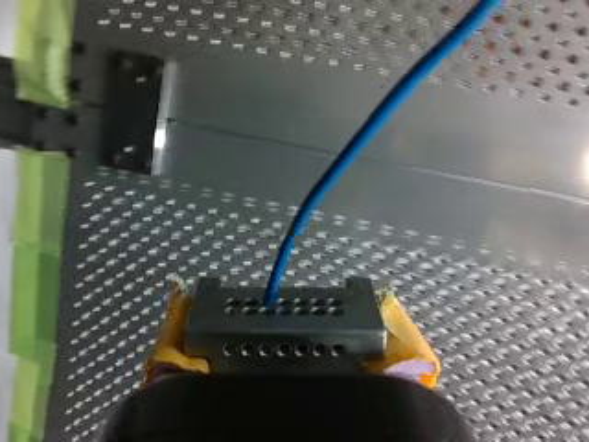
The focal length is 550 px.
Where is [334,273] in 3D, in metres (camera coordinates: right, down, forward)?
(0.035, 0.046, 0.484)

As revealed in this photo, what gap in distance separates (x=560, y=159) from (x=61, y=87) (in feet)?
1.370

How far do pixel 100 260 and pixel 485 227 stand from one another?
1.133 ft

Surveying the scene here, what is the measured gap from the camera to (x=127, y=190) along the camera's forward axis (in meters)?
0.499

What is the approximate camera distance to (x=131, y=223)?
0.505 metres

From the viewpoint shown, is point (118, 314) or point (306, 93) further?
point (118, 314)

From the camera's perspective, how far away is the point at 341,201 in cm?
46.9

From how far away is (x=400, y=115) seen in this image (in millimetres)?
446

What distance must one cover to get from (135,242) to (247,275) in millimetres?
110

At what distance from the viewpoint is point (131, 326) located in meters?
0.529

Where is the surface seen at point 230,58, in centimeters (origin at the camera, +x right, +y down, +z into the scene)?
(-5.2, -13.4, 45.9)

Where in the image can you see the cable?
(361,139)

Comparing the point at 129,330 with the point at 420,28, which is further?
the point at 129,330

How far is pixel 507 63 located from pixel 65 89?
1.202ft

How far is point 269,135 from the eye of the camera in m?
0.467

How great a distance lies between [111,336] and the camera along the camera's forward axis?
53.5 centimetres

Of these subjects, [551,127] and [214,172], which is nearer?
[551,127]

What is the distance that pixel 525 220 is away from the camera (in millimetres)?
448
